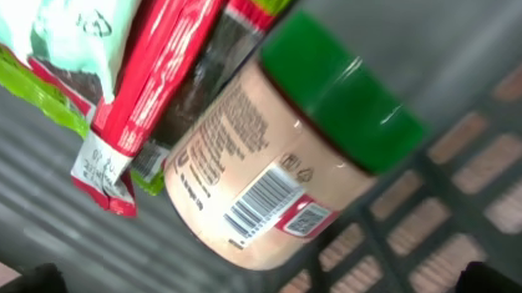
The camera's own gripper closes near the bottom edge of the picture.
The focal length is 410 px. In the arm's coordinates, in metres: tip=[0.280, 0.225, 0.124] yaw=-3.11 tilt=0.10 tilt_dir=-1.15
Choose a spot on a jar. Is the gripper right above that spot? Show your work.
Jar: pixel (303, 130)
Going straight down, the gripper lands at: (266, 197)
Offset right in the picture ~ 0.011 m
Offset up in the picture ~ 0.025 m
Picture right, in the arm's axes = (cos(yaw), sin(yaw)) = (cos(-3.11), sin(-3.11)) = (-1.000, -0.032)
Picture up, in the arm's axes = (-sin(yaw), cos(yaw)) = (0.032, -1.000)
Move = offset right * picture right + offset up * picture up = 0.011 * (-1.000, -0.032) + 0.025 * (0.032, -1.000) = (-0.010, -0.025) m
Target = tip + move = (0.280, 0.225) + (-0.010, -0.025) = (0.270, 0.200) m
Length of the move = sqrt((-0.010)**2 + (-0.025)**2) = 0.027 m
Lined up (within 0.02 m)? 0.027 >= 0.02, so no
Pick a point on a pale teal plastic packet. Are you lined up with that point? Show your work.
Pale teal plastic packet: pixel (61, 20)
Going straight down, the gripper lands at: (266, 197)
Offset right in the picture ~ -0.070 m
Offset up in the picture ~ 0.055 m
Picture right, in the arm's axes = (cos(yaw), sin(yaw)) = (cos(-3.11), sin(-3.11)) = (-1.000, -0.032)
Picture up, in the arm's axes = (-sin(yaw), cos(yaw)) = (0.032, -1.000)
Move = offset right * picture right + offset up * picture up = -0.070 * (-1.000, -0.032) + 0.055 * (0.032, -1.000) = (0.072, -0.053) m
Target = tip + move = (0.280, 0.225) + (0.072, -0.053) = (0.352, 0.172) m
Length of the move = sqrt(0.072**2 + (-0.053)**2) = 0.089 m
Lined up (within 0.02 m)? 0.089 >= 0.02, so no
